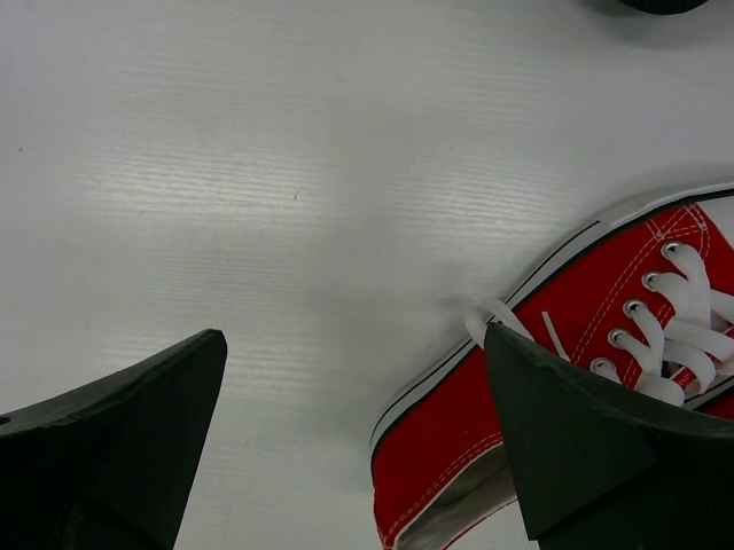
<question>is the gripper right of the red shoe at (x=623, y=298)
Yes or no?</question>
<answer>No.</answer>
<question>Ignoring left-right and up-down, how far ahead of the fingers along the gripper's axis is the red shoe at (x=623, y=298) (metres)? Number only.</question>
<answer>0.041</answer>
